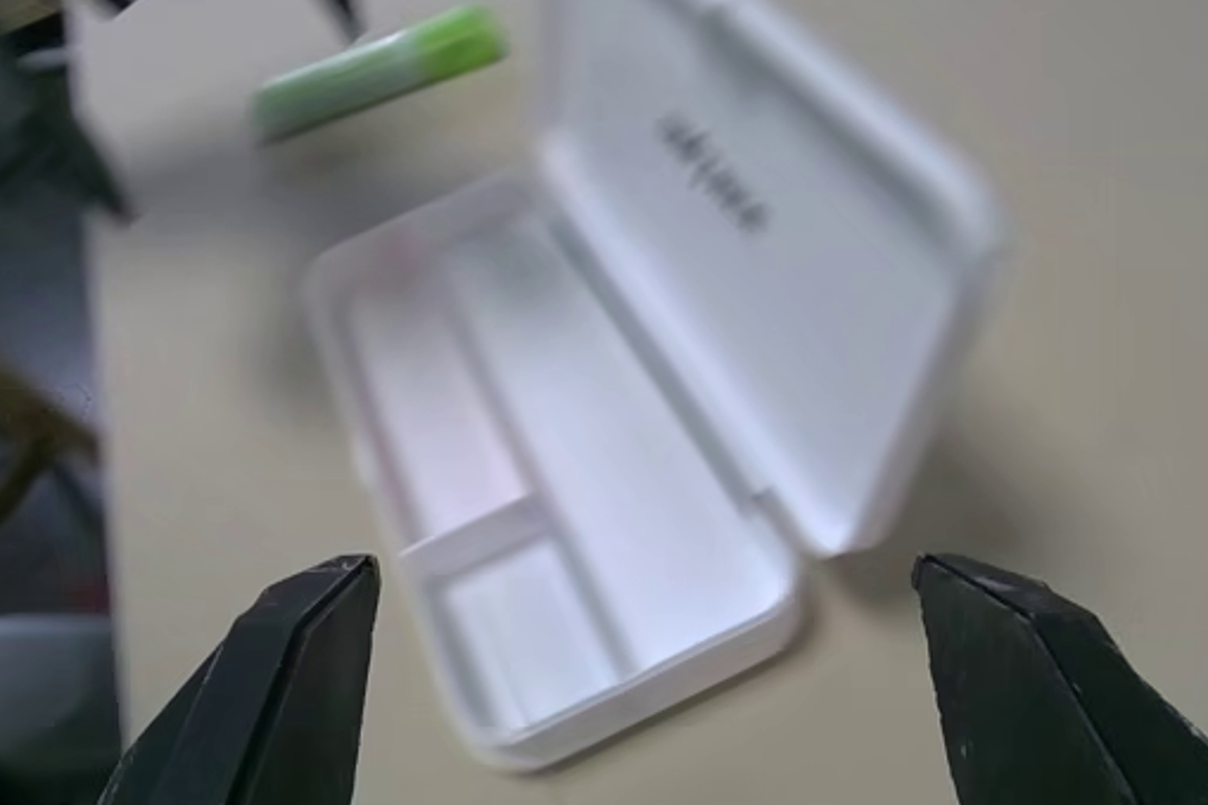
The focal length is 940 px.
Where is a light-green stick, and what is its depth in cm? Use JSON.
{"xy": [378, 74], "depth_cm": 39.1}
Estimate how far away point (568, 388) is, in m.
0.271
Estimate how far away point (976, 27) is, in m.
0.323
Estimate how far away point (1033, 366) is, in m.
0.240
